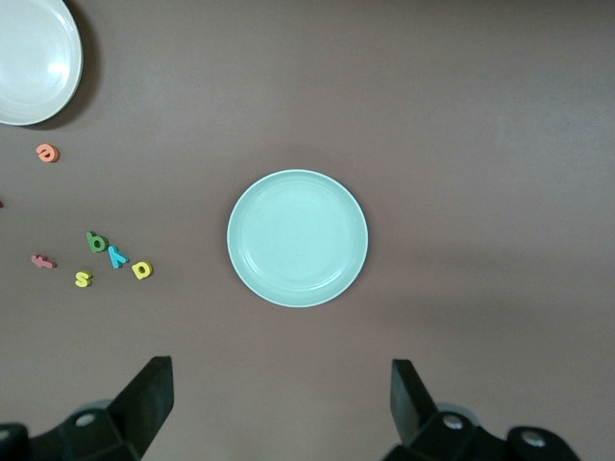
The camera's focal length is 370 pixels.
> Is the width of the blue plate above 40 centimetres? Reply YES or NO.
NO
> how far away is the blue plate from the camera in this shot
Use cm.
54.3
